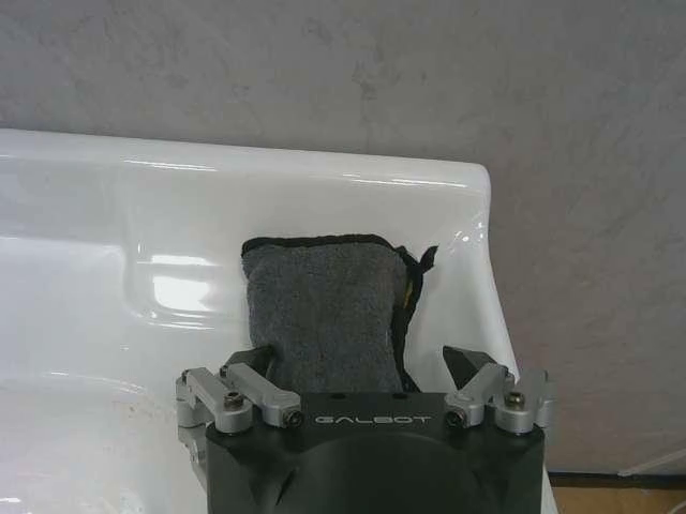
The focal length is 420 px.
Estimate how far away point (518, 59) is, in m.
0.21
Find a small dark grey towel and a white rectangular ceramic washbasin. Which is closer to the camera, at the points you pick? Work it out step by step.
Small dark grey towel: pixel (321, 317), depth: about 20.4 cm
White rectangular ceramic washbasin: pixel (98, 224), depth: about 26.2 cm
Comparison: 20.4 < 26.2
Closer to the camera: small dark grey towel
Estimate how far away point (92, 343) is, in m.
0.24
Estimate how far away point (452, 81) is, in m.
0.22
